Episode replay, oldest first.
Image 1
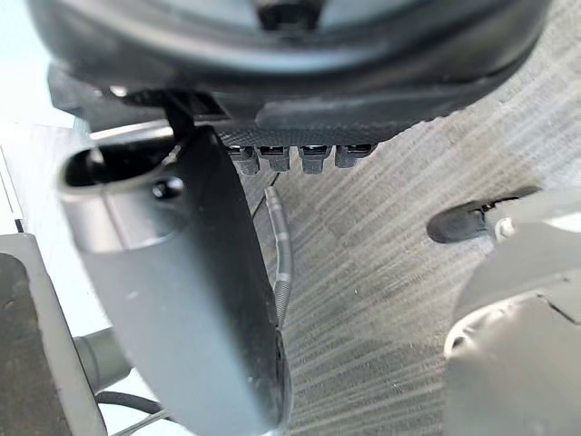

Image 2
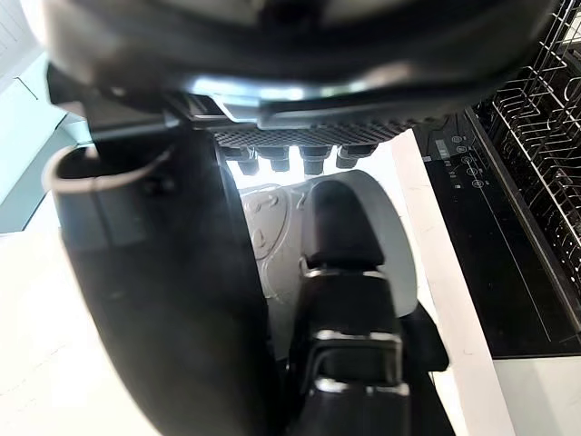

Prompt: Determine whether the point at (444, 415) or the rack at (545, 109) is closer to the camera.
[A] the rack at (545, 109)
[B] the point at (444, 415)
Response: [B] the point at (444, 415)

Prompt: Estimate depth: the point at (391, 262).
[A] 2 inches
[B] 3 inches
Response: [B] 3 inches

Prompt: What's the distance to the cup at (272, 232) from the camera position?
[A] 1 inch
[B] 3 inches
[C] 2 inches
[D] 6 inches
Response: [B] 3 inches

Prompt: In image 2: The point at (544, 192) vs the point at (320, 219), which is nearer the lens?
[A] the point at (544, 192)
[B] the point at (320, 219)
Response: [B] the point at (320, 219)

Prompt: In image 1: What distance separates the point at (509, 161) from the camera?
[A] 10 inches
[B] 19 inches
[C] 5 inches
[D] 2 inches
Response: [B] 19 inches

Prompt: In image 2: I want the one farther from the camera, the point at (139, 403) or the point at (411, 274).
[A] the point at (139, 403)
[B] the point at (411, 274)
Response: [B] the point at (411, 274)

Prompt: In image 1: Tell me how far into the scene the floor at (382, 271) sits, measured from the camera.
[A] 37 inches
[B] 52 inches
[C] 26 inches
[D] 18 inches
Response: [C] 26 inches

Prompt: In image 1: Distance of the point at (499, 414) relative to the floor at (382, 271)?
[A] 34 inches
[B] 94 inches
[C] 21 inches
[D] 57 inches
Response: [C] 21 inches

